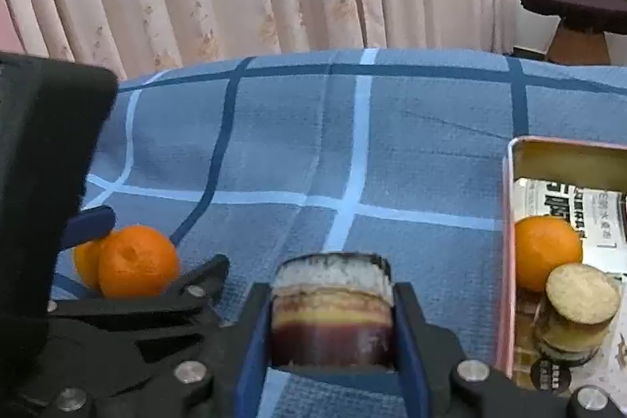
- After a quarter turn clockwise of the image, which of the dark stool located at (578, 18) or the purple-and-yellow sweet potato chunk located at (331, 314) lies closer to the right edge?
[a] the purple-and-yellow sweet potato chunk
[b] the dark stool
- [b] the dark stool
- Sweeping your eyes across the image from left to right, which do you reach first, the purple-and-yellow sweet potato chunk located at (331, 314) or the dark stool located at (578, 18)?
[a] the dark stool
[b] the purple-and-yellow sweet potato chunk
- [b] the purple-and-yellow sweet potato chunk
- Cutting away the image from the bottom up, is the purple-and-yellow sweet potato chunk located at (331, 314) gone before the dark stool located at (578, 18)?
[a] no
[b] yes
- [b] yes
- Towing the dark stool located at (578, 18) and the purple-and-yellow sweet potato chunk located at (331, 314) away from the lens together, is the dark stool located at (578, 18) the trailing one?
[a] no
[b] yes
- [a] no
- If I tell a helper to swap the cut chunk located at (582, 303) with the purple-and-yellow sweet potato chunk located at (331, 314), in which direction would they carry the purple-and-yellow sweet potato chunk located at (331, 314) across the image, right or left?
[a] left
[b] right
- [b] right
